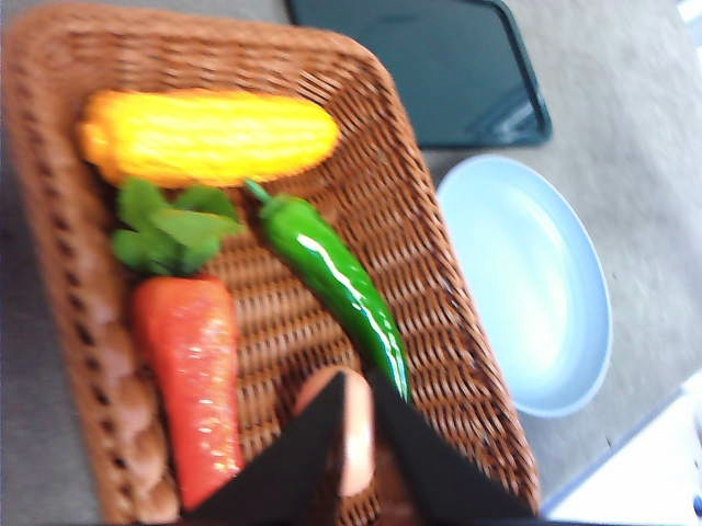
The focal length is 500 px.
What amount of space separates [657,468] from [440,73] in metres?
0.389

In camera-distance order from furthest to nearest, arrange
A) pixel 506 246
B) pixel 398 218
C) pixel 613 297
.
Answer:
pixel 613 297, pixel 506 246, pixel 398 218

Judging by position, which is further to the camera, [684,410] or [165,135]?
[684,410]

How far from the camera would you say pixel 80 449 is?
0.212 meters

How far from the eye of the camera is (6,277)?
21.7cm

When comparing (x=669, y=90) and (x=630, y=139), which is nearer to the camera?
(x=630, y=139)

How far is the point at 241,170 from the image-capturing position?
245mm

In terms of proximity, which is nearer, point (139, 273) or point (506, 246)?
point (139, 273)

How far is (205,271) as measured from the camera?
0.255m

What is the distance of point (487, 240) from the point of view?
0.404 meters

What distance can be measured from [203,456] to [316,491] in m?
0.143

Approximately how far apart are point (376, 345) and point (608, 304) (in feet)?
0.860

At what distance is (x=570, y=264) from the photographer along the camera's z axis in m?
0.449

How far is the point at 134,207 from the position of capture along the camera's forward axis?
194 mm

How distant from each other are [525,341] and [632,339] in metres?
0.154

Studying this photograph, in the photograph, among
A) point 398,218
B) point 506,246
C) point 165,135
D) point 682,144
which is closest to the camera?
point 165,135

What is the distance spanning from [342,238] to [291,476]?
0.774 ft

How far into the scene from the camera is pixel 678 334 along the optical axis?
528 millimetres

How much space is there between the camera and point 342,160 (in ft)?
1.023

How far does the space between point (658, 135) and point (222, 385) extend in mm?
663

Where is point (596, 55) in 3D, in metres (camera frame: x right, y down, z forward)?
(0.285, -0.256, 0.619)

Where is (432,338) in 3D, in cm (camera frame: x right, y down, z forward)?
(3.9, 4.4, 28.8)

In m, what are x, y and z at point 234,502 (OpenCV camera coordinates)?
(-0.019, 0.034, 0.071)
